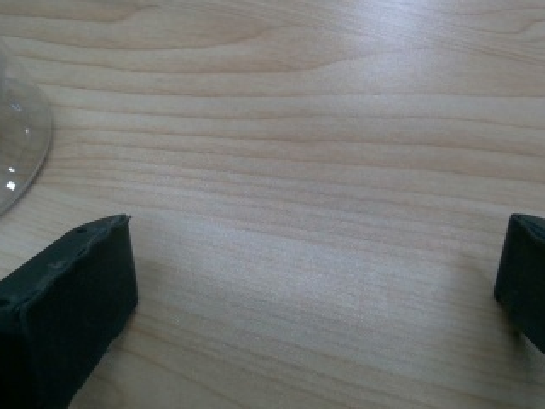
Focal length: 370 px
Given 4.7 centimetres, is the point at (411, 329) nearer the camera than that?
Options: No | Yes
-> No
